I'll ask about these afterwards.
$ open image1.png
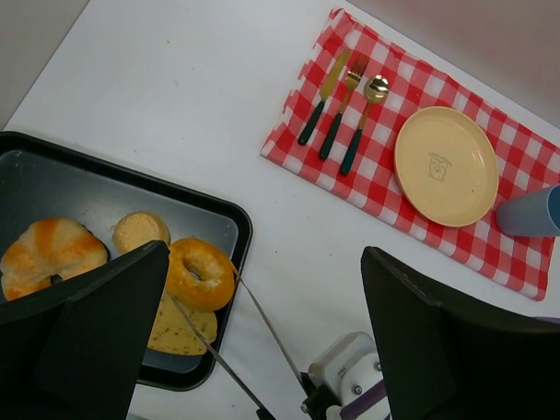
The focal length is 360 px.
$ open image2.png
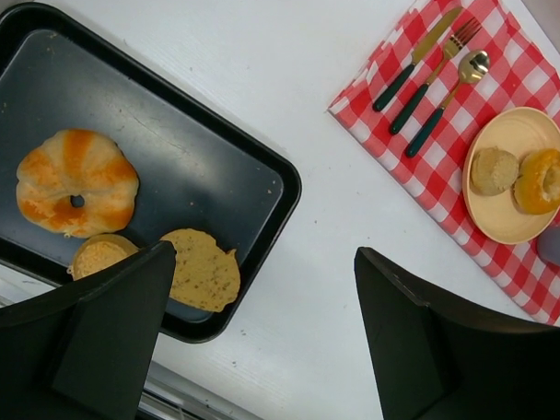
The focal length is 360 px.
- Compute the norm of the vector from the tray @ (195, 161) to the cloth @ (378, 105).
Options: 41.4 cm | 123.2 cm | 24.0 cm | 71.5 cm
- 24.0 cm
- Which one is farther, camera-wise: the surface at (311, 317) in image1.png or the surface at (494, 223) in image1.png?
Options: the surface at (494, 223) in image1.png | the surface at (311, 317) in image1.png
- the surface at (494, 223) in image1.png
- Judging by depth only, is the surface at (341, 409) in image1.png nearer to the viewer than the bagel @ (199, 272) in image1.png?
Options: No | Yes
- Yes
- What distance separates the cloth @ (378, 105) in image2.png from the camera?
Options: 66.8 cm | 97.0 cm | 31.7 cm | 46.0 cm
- 46.0 cm
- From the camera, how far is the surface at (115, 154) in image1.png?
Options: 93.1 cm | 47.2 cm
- 47.2 cm
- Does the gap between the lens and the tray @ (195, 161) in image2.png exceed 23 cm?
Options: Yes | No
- Yes
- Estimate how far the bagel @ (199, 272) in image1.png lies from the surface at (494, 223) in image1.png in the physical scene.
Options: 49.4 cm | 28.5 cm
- 49.4 cm
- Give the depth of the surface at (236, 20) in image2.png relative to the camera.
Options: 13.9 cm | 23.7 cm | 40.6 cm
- 40.6 cm
